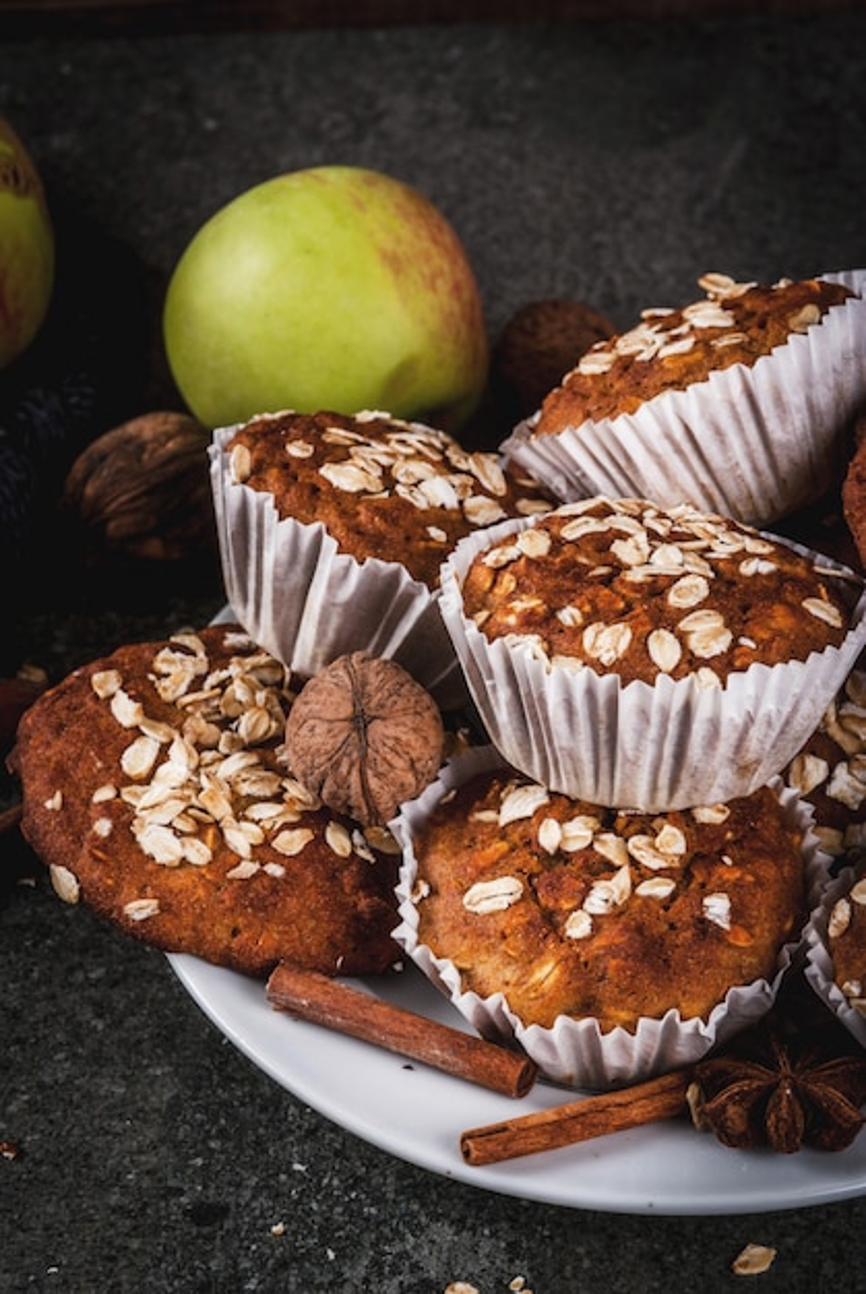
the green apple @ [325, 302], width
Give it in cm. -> 7
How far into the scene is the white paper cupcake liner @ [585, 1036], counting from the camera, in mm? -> 438
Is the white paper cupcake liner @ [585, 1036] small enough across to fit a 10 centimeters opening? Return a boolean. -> true
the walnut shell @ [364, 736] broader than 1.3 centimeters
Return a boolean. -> true
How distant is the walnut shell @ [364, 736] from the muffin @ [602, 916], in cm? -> 6
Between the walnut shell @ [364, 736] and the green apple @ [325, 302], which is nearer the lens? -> walnut shell
